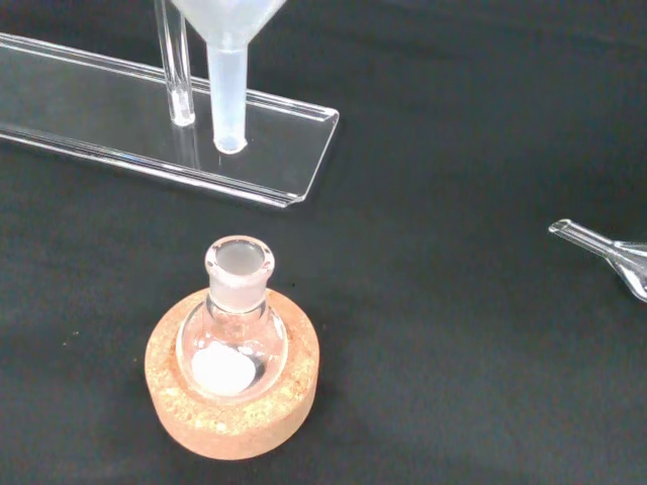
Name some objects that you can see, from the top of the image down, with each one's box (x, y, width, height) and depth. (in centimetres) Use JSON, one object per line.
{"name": "clear plastic stand", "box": [0, 0, 339, 207], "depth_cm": 42.8}
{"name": "clear glass tube", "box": [155, 0, 40, 126], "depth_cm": 36.4}
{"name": "glass round-bottom flask", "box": [176, 235, 111, 169], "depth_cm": 26.2}
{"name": "white powder", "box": [191, 342, 65, 54], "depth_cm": 26.4}

